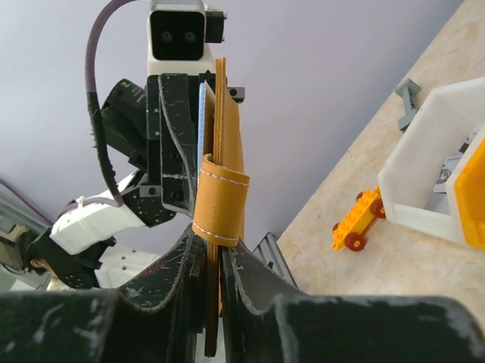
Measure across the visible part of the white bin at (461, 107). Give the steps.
Physical span ≈ 18.5 cm
Edge pixels: (414, 228), (469, 80)
Apparent span = √((469 - 414)² + (228 - 80)²) = 158 px
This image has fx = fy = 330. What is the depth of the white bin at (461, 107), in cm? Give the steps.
Depth = focal length × physical span / apparent span = 330 × 18.5 / 158 = 38.6 cm
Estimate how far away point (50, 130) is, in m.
0.73
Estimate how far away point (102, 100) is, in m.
0.72
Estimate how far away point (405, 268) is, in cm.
40.8
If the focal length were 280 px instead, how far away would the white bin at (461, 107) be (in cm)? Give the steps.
Depth = focal length × physical span / apparent span = 280 × 18.5 / 158 = 32.8 cm
